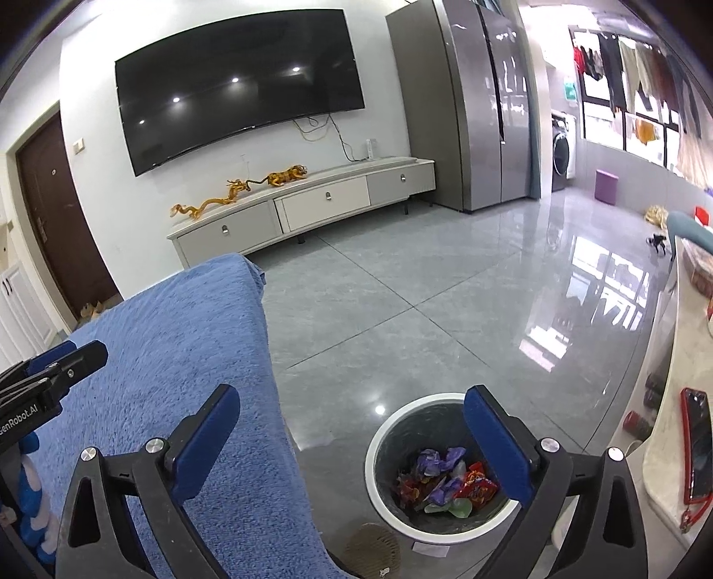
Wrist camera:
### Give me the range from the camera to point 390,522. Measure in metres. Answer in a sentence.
In this image, the depth of point 390,522 is roughly 0.279 m.

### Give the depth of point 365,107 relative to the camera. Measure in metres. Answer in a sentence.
The camera sees point 365,107 at a depth of 1.563 m.

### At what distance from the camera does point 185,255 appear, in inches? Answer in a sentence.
The depth of point 185,255 is 52.1 in.

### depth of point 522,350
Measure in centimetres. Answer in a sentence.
Point 522,350 is at a depth of 79.9 cm.

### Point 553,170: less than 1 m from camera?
no

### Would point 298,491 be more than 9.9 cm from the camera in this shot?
yes

